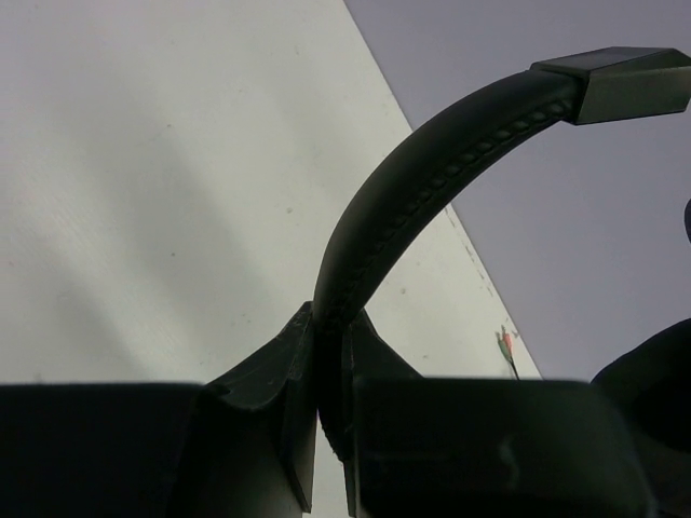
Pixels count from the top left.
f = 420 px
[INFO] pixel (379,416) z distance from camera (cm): 3.5
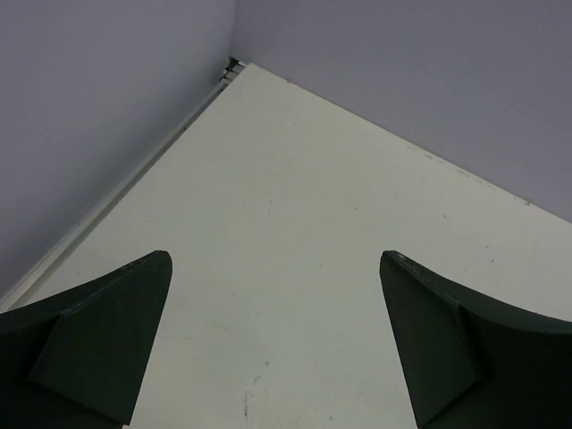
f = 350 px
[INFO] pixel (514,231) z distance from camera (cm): 64.3
